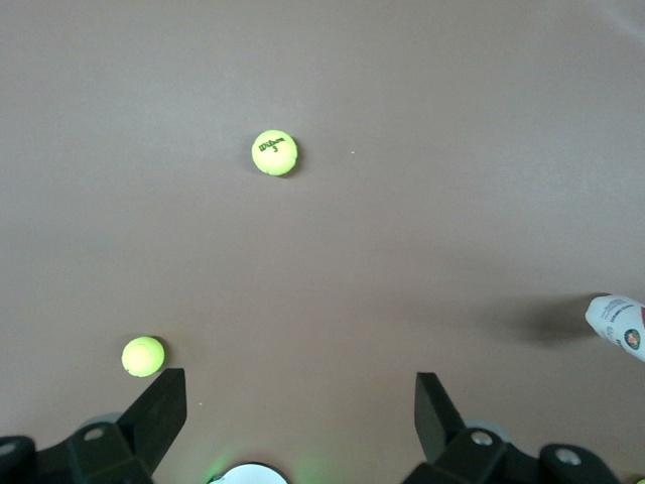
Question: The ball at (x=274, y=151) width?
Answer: Around 6.8cm.

